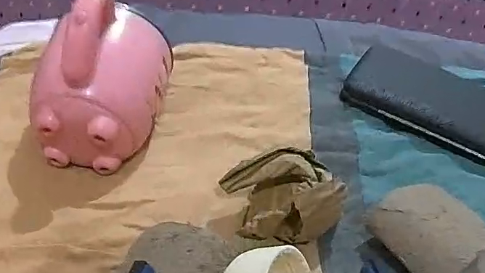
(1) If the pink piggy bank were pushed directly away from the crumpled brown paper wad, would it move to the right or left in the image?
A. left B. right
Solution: A
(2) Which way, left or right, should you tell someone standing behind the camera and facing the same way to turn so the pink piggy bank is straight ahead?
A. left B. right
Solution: A
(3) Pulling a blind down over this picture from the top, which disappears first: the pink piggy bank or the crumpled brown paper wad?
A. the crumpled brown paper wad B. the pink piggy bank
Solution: B
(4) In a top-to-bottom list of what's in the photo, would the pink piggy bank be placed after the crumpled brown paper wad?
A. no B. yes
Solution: A
